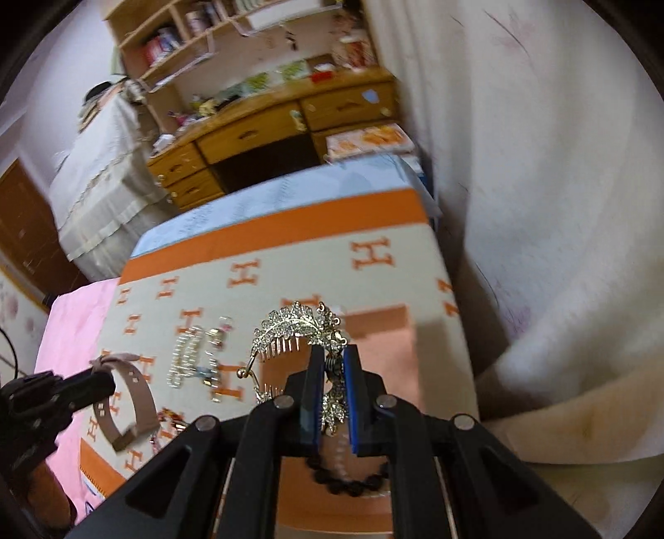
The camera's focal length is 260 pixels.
**Question:** Compare the depth of the silver rhinestone hair comb @ (297, 321) and the wooden desk @ (270, 125). Which is farther?
[A] the wooden desk
[B] the silver rhinestone hair comb
**Answer:** A

**Question:** Which of the peach tray @ (386, 344) and the H-patterned cloth @ (291, 265) is at the greater distance from the camera?
[A] the H-patterned cloth
[B] the peach tray
**Answer:** A

**Question:** What's the length of the vector from the peach tray @ (386, 344) to the spot at pixel (390, 328)?
[A] 8.8 centimetres
[B] 1.6 centimetres
[C] 2.9 centimetres
[D] 5.0 centimetres
**Answer:** B

**Question:** How long would a straight line from the H-patterned cloth @ (291, 265) to the silver rhinestone hair comb @ (297, 321) be?
[A] 19.9 centimetres
[B] 73.9 centimetres
[C] 38.3 centimetres
**Answer:** A

**Question:** The spot at pixel (312, 271) is how far from the camera?
[A] 7.4 centimetres
[B] 15.0 centimetres
[C] 30.3 centimetres
**Answer:** C

**Question:** Depth reading at the spot at pixel (197, 212)?
[A] 19.6 centimetres
[B] 31.1 centimetres
[C] 49.6 centimetres
[D] 12.3 centimetres
**Answer:** C

**Question:** Range to the spot at pixel (170, 202)?
[A] 73.6 centimetres
[B] 296.0 centimetres
[C] 117.0 centimetres
[D] 186.1 centimetres
**Answer:** C

